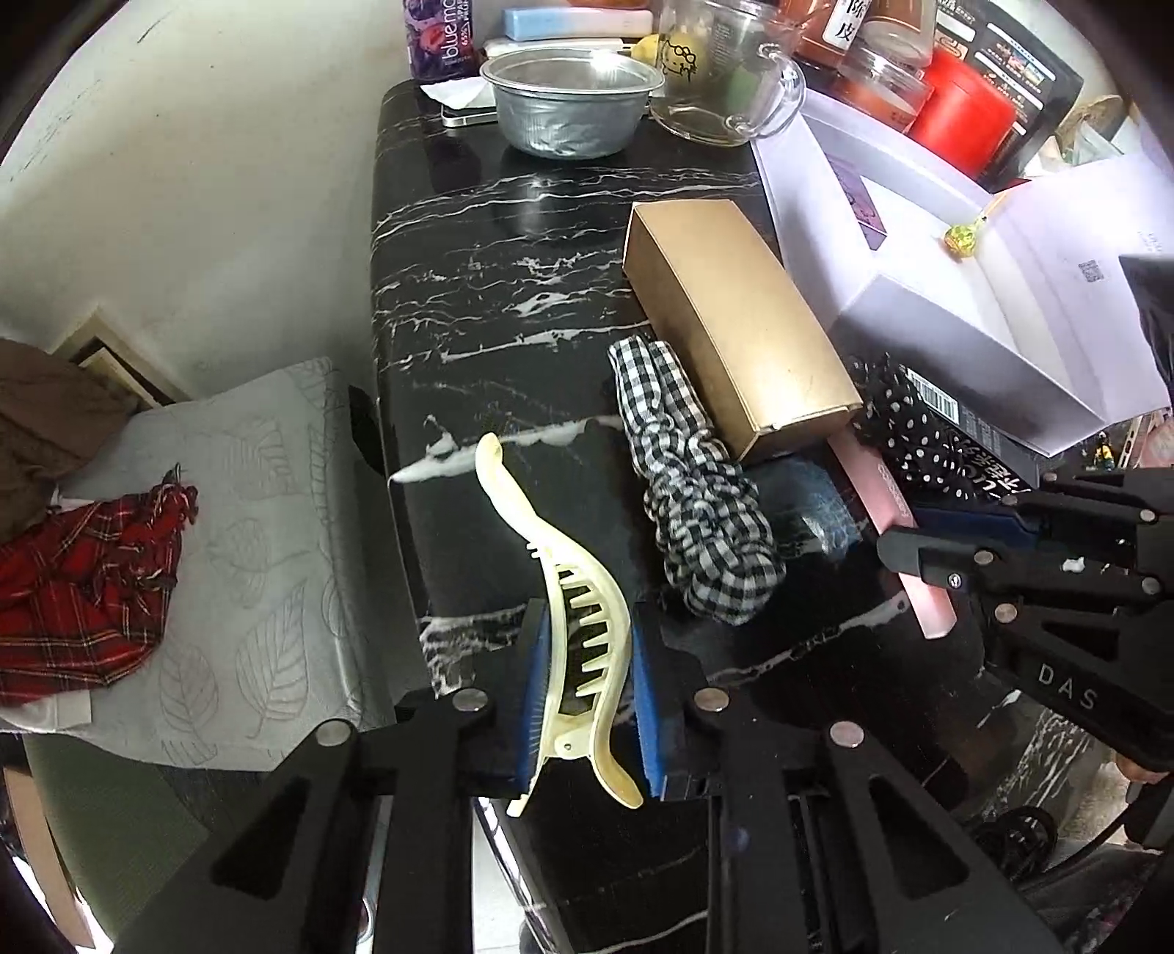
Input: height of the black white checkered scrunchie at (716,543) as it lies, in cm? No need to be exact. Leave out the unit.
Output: 3
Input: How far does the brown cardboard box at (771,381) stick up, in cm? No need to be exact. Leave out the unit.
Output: 4
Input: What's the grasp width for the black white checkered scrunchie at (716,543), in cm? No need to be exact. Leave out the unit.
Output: 3
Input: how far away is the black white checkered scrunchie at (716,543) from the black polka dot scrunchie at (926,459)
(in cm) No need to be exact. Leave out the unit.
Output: 10
